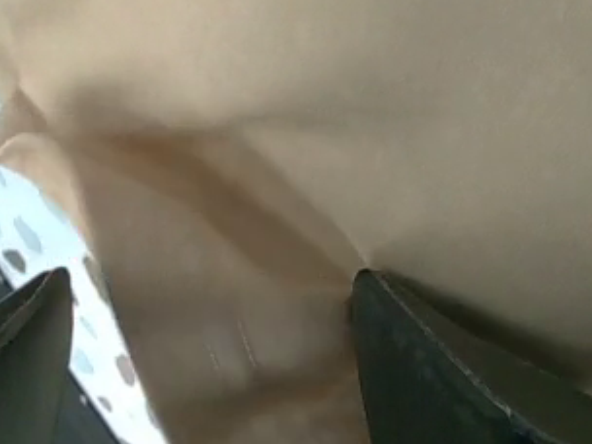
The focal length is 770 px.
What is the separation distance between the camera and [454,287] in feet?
0.47

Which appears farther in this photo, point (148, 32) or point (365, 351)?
point (148, 32)

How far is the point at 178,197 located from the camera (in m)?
0.17

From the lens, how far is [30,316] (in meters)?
0.11

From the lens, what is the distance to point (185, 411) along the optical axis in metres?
0.17

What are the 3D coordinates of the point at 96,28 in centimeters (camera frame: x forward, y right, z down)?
(17.8, -4.8, -4.6)

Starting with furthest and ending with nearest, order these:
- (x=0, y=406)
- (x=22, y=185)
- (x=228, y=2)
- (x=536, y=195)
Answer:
(x=22, y=185) > (x=228, y=2) > (x=536, y=195) > (x=0, y=406)

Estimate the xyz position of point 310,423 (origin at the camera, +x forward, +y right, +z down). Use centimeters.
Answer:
(16.2, 0.3, 4.2)

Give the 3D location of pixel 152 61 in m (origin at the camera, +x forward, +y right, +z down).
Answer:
(0.169, -0.032, -0.036)

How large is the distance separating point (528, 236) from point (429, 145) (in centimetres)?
2.2

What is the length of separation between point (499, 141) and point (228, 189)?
65 mm

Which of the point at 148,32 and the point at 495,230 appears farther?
the point at 148,32

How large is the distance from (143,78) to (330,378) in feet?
0.26

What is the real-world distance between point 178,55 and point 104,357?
171mm

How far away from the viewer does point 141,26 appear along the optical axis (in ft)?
0.55

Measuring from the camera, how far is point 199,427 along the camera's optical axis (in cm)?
16.5

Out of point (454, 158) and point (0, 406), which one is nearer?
point (0, 406)

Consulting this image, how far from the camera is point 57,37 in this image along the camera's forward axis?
0.625ft

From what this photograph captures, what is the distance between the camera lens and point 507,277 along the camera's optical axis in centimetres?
13.5

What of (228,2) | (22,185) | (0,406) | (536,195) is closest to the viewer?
(0,406)

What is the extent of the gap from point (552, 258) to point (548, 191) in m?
0.01

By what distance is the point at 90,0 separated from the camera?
0.575ft
